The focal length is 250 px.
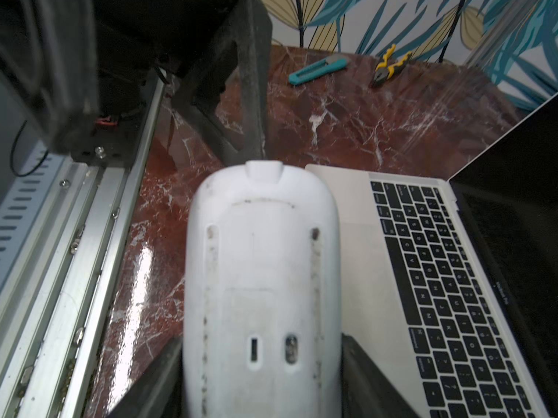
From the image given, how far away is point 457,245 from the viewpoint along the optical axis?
323 mm

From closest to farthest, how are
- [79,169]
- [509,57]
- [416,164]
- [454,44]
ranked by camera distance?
[79,169]
[416,164]
[509,57]
[454,44]

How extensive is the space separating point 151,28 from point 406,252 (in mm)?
311

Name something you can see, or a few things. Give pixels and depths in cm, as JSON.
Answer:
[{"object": "mouse", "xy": [261, 276], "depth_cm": 7.4}]

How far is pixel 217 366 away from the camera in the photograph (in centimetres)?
7.1

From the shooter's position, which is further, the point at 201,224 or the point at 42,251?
the point at 42,251

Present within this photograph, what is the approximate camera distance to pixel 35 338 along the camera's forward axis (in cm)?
19.5

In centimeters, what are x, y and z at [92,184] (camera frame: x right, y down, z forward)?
(-22.1, -2.7, 27.6)

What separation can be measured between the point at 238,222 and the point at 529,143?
351 millimetres

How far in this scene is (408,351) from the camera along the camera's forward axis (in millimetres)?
246

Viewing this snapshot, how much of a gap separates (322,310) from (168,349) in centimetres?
4.9

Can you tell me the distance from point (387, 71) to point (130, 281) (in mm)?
559

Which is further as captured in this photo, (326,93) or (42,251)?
(326,93)

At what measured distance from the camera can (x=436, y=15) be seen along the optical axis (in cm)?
58.4

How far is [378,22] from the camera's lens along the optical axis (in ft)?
1.899

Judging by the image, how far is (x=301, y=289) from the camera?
0.075m

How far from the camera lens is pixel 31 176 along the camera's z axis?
26.2cm

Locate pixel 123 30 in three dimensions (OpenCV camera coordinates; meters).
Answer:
(-0.068, -0.073, 0.103)
